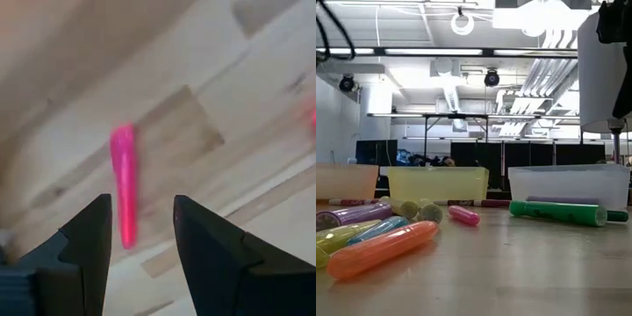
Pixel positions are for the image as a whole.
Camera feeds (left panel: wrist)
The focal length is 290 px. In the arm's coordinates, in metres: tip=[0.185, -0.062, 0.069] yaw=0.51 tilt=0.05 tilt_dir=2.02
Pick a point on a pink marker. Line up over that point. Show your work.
Pink marker: at (124, 180)
Spot straight below the gripper: (137, 156)
Gap right in the picture: about -0.009 m
Gap up in the picture: about -0.016 m
Picture right, in the arm's axes = (cos(yaw), sin(yaw)) = (cos(0.51), sin(0.51)) = (0.873, 0.488)
Picture up, in the arm's axes = (-sin(yaw), cos(yaw)) = (-0.488, 0.873)
Move = gap right * picture right + gap up * picture up = -0.009 * (0.873, 0.488) + (-0.016) * (-0.488, 0.873) = (0.000, -0.018) m
Target = tip + move = (0.185, -0.062) + (0.000, -0.018) = (0.185, -0.080) m
Distance to move = sqrt(0.000^2 + (-0.018)^2) = 0.018 m
Lined up before the move (within 0.02 m)? 0.018 < 0.02, so yes
